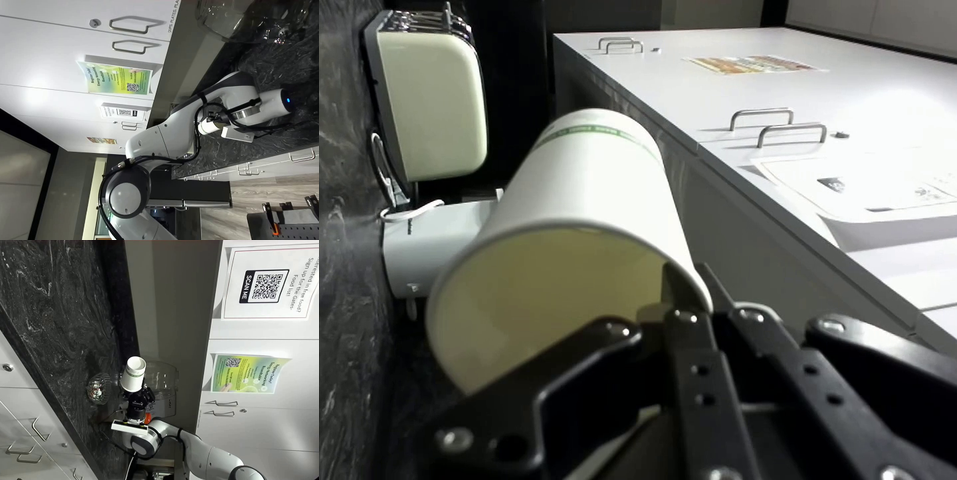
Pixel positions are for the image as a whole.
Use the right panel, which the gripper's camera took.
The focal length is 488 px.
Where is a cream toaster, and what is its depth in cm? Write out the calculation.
Location: (434, 106)
Edges: (376, 107), (482, 85)
Apparent size = √((482 - 376)² + (107 - 85)²) = 108 px
True size ≈ 17.7 cm
Depth = focal length · true size / apparent size = 488 · 17.7 / 108 = 80.0 cm
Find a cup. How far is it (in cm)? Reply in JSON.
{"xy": [593, 186], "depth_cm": 15.0}
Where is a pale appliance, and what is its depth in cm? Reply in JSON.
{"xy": [427, 254], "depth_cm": 74.3}
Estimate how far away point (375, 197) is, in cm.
73.0
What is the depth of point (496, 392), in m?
0.097
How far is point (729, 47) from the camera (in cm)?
145.6
